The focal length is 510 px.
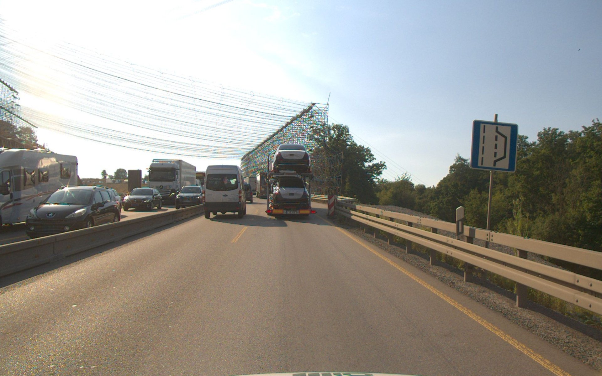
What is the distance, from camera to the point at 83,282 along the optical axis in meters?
8.45

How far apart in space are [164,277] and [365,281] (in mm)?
3471

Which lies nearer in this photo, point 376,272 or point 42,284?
point 42,284

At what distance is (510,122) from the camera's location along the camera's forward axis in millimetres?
8434

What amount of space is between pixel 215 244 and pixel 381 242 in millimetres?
4870

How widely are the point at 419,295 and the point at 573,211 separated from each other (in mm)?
70590

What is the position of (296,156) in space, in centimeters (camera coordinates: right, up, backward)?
(-49, 135, -2529)

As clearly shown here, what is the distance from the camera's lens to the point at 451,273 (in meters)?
9.78

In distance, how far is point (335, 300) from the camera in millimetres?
7101

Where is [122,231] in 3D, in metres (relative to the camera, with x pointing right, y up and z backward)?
(-5.48, -1.32, -15.12)

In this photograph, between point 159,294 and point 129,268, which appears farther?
point 129,268

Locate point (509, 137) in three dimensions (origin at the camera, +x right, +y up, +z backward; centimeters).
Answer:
(339, 76, -843)

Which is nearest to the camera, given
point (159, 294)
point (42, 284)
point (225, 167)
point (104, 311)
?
point (104, 311)

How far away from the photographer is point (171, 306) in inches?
262

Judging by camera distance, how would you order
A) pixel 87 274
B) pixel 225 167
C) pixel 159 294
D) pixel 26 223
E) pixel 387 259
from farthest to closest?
pixel 225 167 > pixel 26 223 > pixel 387 259 > pixel 87 274 > pixel 159 294

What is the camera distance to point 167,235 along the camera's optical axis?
16631 mm

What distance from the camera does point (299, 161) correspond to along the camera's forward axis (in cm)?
2518

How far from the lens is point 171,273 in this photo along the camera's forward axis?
9.29 metres

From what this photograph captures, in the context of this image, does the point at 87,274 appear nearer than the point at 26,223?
Yes

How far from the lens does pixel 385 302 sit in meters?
6.98

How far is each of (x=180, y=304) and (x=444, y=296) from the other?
374 cm

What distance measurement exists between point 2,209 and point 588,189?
259ft

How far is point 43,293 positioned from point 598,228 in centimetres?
7193
